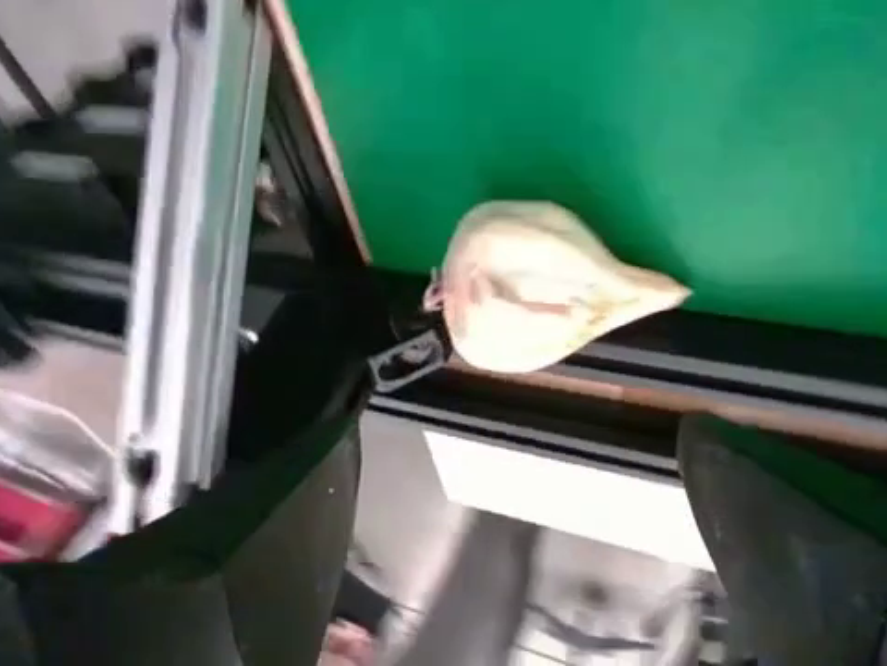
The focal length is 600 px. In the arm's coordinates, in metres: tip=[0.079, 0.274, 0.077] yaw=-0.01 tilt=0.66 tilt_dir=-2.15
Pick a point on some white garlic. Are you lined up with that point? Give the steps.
White garlic: at (546, 287)
Spot straight below the gripper: (631, 188)
Gap right in the image ≈ -0.012 m
Gap up in the image ≈ -0.011 m
Image right, in the arm's axes = (cos(yaw), sin(yaw)) = (cos(-0.01), sin(-0.01)) = (1.000, -0.010)
Image up, in the arm's axes = (-sin(yaw), cos(yaw)) = (0.010, 1.000)
Move = gap right × image right + gap up × image up = -0.012 × (1.000, -0.010) + (-0.011) × (0.010, 1.000) = (-0.012, -0.011) m
New position = tip + move = (0.079, 0.274) + (-0.012, -0.011) = (0.067, 0.263) m
Distance to move = √((-0.012)² + (-0.011)²) = 0.016 m
Lined up (within 0.02 m)? 0.016 < 0.02, so yes
